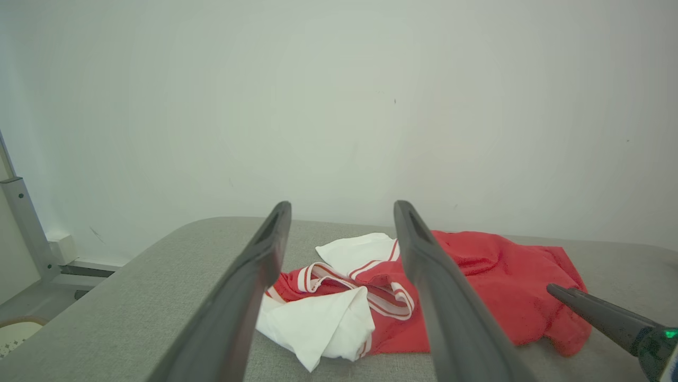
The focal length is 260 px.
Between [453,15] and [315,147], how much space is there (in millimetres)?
407

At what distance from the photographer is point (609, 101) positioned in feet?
1.794

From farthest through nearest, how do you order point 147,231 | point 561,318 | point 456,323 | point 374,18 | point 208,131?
point 147,231
point 208,131
point 374,18
point 561,318
point 456,323

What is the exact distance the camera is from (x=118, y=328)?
27.6 centimetres

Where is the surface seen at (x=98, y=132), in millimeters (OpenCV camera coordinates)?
(-654, -187, 663)

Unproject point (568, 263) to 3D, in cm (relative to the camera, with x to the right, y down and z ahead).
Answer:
(33.3, 9.0, 35.7)

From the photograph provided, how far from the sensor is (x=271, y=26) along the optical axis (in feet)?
1.814

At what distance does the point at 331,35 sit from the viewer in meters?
0.550

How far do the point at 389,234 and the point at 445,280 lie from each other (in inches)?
16.93

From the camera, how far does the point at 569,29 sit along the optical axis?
1.671 feet

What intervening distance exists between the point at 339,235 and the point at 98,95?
0.730m

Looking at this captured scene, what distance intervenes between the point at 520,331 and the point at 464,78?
51.8 centimetres

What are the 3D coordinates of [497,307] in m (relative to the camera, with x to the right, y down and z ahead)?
(0.167, 0.112, 0.265)

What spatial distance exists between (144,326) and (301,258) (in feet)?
0.676

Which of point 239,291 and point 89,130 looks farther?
point 89,130

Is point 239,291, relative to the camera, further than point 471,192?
No

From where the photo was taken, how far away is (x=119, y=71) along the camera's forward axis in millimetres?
606

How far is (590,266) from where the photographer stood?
0.403m

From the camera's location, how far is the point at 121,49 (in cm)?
58.9

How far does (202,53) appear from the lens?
0.580m

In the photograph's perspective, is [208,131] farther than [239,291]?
Yes

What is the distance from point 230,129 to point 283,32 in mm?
254

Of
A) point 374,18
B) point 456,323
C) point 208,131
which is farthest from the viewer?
point 208,131
